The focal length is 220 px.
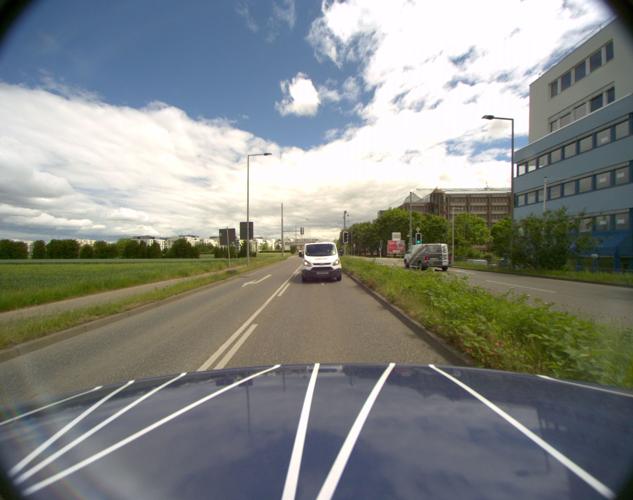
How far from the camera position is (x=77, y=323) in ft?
15.7

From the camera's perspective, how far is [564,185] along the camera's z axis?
21.8m

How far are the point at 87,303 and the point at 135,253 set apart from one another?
58908 mm

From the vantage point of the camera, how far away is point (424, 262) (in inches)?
605

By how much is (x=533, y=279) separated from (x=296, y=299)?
12782 mm

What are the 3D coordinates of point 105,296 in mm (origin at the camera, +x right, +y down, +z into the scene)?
(-11521, 2397, 12091)

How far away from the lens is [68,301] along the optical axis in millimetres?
10858

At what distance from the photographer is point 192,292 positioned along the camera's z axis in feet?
28.8

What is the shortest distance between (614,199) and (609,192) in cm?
72

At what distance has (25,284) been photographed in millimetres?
14458

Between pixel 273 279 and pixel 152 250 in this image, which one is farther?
pixel 152 250

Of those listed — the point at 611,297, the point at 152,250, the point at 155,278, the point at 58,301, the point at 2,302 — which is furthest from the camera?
the point at 152,250

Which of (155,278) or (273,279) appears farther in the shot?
(155,278)

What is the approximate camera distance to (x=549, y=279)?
11.0 meters

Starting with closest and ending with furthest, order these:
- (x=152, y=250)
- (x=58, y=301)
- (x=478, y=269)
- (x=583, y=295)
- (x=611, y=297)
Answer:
(x=611, y=297)
(x=583, y=295)
(x=58, y=301)
(x=478, y=269)
(x=152, y=250)

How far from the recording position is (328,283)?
37.3 feet

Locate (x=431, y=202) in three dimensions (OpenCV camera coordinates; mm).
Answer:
(40358, -17577, 78632)

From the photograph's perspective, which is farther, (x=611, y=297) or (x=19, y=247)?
(x=19, y=247)

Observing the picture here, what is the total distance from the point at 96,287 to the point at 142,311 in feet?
34.4

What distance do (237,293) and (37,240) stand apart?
278 ft

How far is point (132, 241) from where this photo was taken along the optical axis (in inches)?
2245

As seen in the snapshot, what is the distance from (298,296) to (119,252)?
2808 inches

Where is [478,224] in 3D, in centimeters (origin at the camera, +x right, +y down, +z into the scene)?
(3747, -650, 5182)
